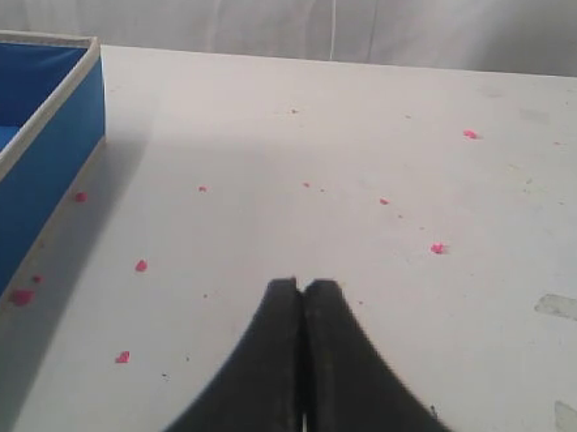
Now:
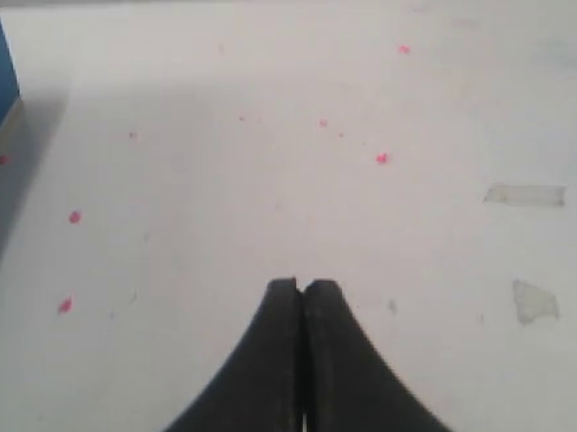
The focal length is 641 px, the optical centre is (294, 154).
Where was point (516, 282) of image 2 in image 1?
[558, 403]
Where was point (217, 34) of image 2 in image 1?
[290, 95]
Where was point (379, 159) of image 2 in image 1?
[434, 250]
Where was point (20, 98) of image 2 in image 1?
[104, 137]
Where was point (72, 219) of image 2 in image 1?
[138, 268]
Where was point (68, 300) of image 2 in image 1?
[126, 354]
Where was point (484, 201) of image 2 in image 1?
[535, 311]
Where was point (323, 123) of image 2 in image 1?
[383, 202]
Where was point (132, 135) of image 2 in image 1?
[201, 189]
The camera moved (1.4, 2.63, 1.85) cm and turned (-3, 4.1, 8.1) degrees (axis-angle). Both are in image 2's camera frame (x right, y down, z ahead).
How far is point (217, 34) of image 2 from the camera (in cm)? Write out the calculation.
Same point in image 1: (290, 95)
Lens distortion: small
Without the rotation = (290, 95) rotated by (3, -4.1, -8.1) degrees = (233, 65)
Disparity in y = 65 - 34 = 31 px
Pixels from centre = 65 - 154 = -89 px
Depth = (focal length × move down - pixels from centre × move ahead) / disparity = (641 × 2.63 - (-89) × 1.85) / 31 = (1685.83 - (-164.65)) / 31 = 1850.48 / 31 = 59.7 cm
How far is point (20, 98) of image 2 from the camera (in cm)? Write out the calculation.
Same point in image 1: (104, 137)
Lens distortion: small
Without the rotation = (104, 137) rotated by (3, -4.1, -8.1) degrees = (50, 134)
Disparity in y = 134 - 98 = 36 px
Pixels from centre = 134 - 154 = -20 px
Depth = (focal length × move down - pixels from centre × move ahead) / disparity = (641 × 2.63 - (-20) × 1.85) / 36 = (1685.83 - (-37)) / 36 = 1722.83 / 36 = 47.9 cm
